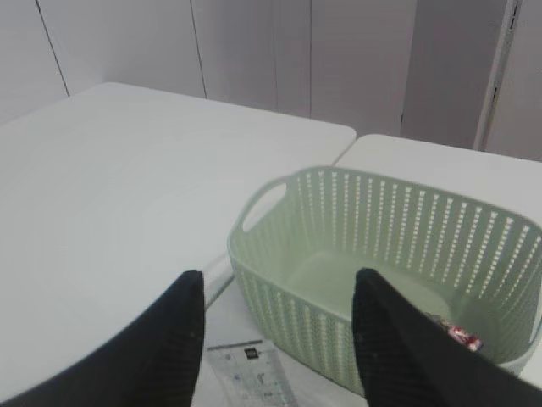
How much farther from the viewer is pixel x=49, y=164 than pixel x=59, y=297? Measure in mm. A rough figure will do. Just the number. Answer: 227
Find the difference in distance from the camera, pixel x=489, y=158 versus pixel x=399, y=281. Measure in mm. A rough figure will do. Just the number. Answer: 167
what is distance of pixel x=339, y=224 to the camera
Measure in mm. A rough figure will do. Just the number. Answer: 416
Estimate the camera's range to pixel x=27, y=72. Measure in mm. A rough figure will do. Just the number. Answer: 800
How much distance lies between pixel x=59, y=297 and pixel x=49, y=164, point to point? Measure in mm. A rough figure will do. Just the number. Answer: 299
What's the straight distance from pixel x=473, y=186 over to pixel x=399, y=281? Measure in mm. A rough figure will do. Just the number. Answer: 193
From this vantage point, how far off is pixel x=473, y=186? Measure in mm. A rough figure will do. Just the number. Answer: 507
